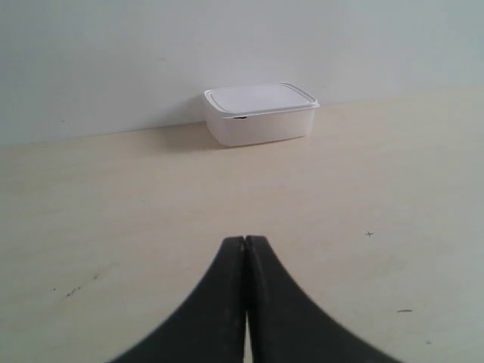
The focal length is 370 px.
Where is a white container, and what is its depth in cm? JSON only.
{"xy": [260, 113], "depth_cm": 59.6}
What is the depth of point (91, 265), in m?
0.383
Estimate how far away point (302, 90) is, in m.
0.688
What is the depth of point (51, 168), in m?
0.551
